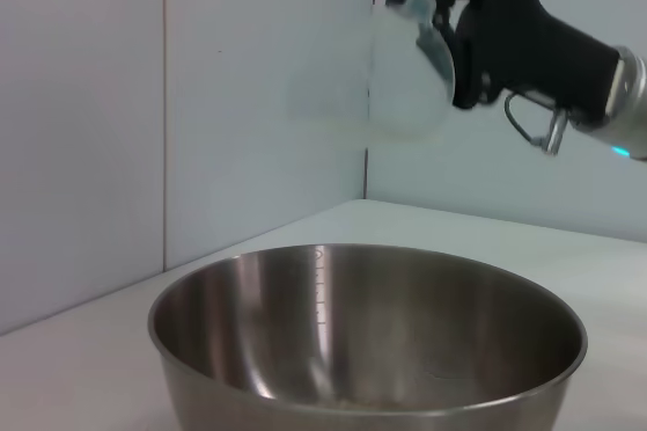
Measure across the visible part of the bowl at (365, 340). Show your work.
Actual size ≈ 21.2 cm
Edges: (151, 337), (586, 337)
Apparent size = 586 − 151 = 435 px
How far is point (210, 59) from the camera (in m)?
0.70
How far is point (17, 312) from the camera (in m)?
0.53
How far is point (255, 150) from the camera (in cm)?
78.0
